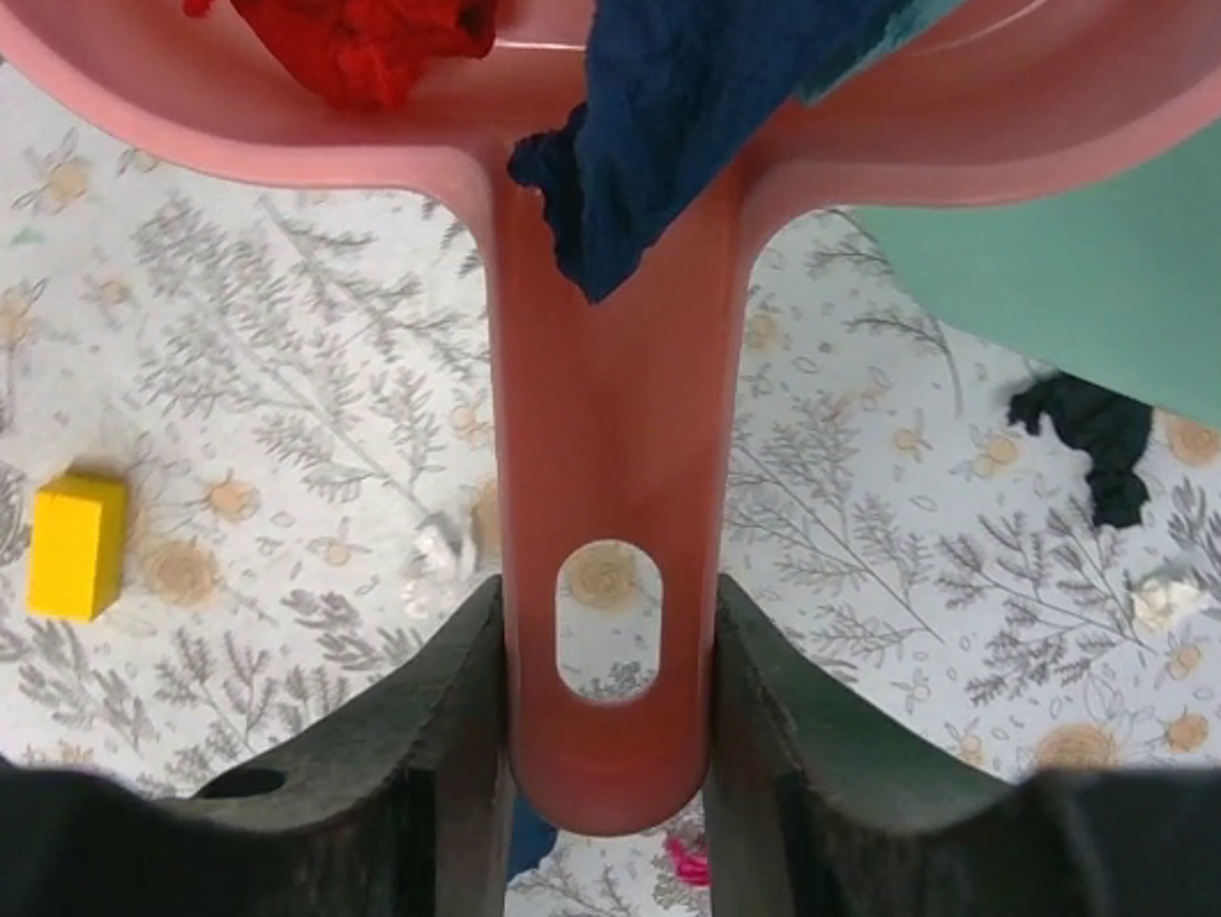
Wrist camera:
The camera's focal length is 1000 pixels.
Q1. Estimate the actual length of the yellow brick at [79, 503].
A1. It's about 5.5 centimeters long.

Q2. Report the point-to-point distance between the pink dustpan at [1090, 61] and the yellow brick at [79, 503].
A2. The distance is about 37.5 centimeters.

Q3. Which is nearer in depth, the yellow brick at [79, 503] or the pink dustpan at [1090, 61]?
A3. Looks like the pink dustpan.

